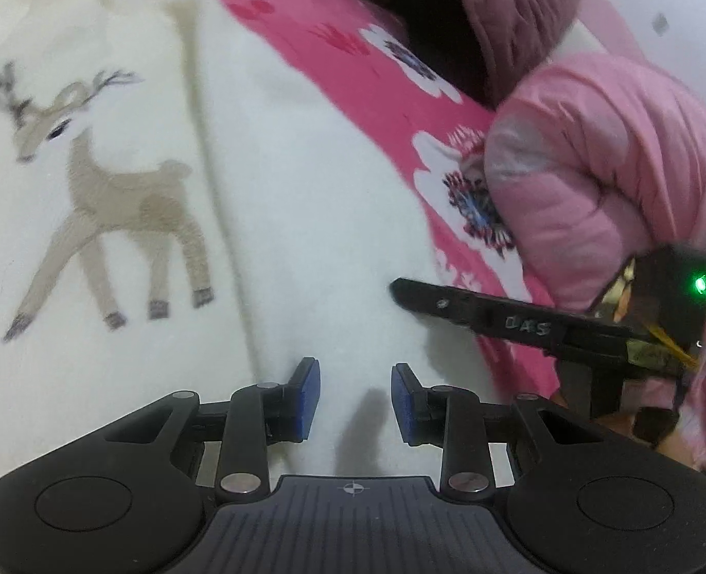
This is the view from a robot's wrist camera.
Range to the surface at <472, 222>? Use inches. approximately 16.0 inches
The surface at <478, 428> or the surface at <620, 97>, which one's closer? the surface at <478, 428>
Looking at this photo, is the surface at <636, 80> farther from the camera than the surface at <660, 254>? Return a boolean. true
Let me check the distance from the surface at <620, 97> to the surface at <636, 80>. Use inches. approximately 2.0 inches
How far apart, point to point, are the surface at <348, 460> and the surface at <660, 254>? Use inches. approximately 7.8 inches
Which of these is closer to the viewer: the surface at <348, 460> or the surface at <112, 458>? the surface at <112, 458>
